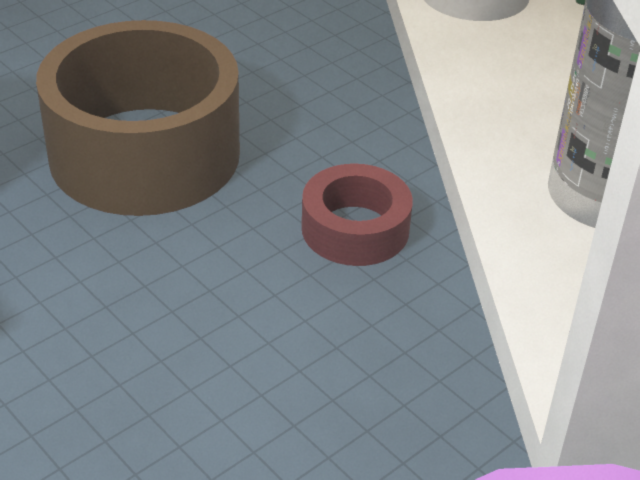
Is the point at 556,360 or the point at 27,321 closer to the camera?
the point at 556,360

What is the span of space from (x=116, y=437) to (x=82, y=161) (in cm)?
14.2

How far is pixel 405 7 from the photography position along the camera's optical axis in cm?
66.1

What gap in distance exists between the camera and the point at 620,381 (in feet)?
1.259

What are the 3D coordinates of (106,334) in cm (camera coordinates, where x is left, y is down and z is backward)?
(8.9, 3.9, -48.9)

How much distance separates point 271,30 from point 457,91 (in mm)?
128

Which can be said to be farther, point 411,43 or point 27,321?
point 411,43

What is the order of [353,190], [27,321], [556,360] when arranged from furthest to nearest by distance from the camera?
1. [353,190]
2. [27,321]
3. [556,360]

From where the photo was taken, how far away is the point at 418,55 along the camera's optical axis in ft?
2.047

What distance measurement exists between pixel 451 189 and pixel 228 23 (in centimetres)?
19.4

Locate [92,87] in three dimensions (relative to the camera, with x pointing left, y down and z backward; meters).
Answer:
(0.114, -0.076, -0.585)

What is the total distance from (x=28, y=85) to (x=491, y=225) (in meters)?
0.263

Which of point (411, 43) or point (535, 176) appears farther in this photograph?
point (411, 43)

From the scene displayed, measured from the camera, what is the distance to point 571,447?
1.328 ft

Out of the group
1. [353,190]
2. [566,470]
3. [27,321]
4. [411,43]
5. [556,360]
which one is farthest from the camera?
[411,43]

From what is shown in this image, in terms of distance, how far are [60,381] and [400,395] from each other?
0.136 metres

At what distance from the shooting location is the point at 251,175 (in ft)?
1.872

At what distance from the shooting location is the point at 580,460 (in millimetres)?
410

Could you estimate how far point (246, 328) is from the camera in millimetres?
494

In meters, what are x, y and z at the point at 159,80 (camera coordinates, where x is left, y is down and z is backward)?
(0.082, -0.081, -0.596)

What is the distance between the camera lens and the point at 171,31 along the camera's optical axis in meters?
0.576

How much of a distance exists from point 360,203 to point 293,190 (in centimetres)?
3.4

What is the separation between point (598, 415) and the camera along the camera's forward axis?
39.4cm
